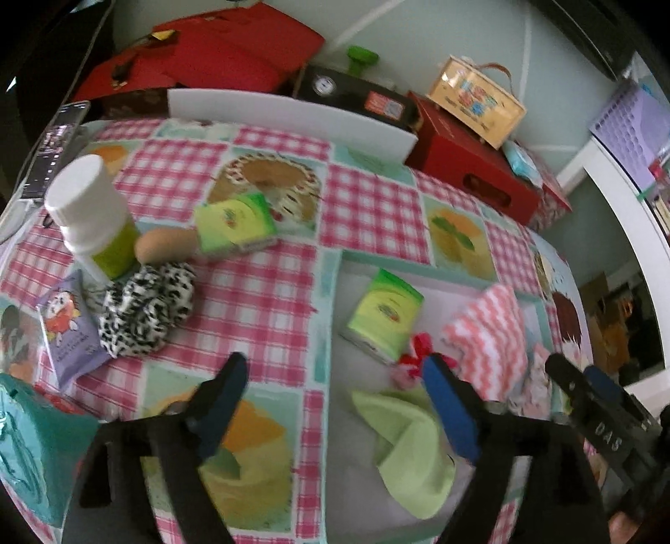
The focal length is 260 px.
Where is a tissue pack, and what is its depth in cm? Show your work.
Pixel: (383, 320)
Opposite edges: (359, 301), (412, 331)
Span in pixels = sqrt((412 - 359)**2 + (331 - 301)**2) = 61 px
Physical span ~ 4.7 cm
Depth = focal length * physical span / span in pixels = 260 * 4.7 / 61 = 20.0 cm
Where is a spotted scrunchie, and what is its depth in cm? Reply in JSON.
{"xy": [149, 309], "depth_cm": 13.6}
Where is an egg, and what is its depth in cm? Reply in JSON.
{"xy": [161, 247], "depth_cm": 15.0}
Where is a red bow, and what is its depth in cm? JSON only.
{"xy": [414, 349], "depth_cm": 18.3}
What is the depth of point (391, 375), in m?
0.193
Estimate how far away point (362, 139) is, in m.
0.342
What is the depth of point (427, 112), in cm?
40.6
